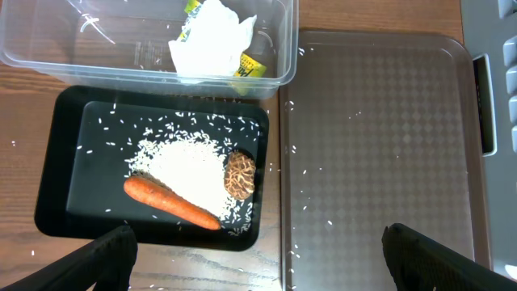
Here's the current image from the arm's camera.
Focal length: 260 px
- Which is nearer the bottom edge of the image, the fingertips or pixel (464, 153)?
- the fingertips
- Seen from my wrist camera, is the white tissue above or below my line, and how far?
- up: 0.028m
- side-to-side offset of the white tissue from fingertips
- left: 0.069m
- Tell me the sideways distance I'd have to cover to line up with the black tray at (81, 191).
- left: 0.241m
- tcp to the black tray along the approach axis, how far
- 0.218m
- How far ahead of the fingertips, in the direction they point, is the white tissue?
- 0.285m
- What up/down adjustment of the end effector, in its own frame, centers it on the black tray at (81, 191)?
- down: 0.138m
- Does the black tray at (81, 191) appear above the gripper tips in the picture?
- yes
